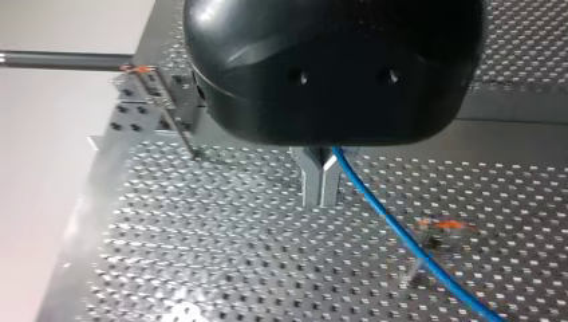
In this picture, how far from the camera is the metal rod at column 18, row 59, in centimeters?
70.3 centimetres
